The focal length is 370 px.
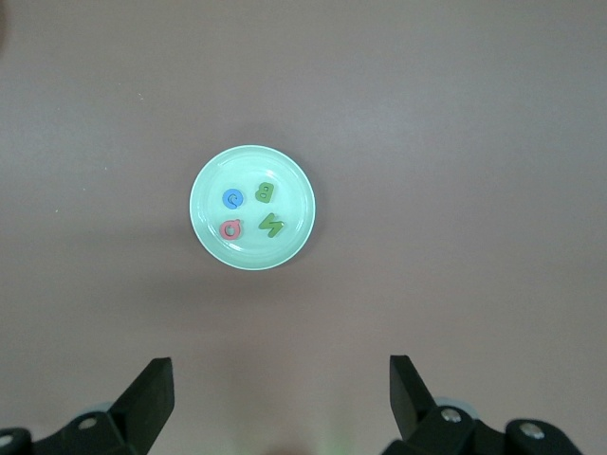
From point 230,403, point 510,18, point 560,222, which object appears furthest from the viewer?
point 230,403

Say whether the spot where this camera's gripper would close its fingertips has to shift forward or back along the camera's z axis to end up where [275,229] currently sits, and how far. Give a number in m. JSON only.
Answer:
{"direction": "forward", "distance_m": 0.436}

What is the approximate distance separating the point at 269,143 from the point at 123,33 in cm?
27.9

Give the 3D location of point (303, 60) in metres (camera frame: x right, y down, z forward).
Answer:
(-0.003, -0.261, 0.565)

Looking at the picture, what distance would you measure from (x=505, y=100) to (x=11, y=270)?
863 millimetres

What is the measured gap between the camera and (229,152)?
1.863 feet

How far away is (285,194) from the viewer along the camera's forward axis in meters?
0.593

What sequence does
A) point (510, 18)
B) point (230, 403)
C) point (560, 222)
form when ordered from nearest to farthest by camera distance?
point (510, 18)
point (560, 222)
point (230, 403)

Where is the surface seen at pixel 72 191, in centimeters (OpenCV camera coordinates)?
(-38.5, -6.1, 60.1)

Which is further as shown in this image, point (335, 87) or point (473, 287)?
point (473, 287)

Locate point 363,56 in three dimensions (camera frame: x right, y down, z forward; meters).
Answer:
(0.090, -0.266, 0.563)

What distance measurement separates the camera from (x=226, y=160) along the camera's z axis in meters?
0.575

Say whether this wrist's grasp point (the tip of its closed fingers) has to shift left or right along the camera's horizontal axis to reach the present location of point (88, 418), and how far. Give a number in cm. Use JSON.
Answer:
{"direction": "left", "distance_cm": 5.2}

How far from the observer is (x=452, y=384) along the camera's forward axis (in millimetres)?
648

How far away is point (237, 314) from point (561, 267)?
0.553m

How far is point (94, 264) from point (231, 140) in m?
0.317

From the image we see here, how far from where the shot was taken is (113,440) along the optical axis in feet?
0.311

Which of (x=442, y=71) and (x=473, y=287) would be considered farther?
(x=473, y=287)

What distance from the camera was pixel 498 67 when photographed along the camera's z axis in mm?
563

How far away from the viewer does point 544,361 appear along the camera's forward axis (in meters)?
0.639

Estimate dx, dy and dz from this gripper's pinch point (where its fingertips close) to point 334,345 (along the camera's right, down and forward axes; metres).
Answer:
(0.061, 0.143, 0.474)

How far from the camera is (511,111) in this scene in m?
0.573

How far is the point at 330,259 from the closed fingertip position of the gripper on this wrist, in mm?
453

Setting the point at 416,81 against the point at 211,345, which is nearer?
the point at 416,81

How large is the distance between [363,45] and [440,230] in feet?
1.044

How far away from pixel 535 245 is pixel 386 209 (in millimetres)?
258

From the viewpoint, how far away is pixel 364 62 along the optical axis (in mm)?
564
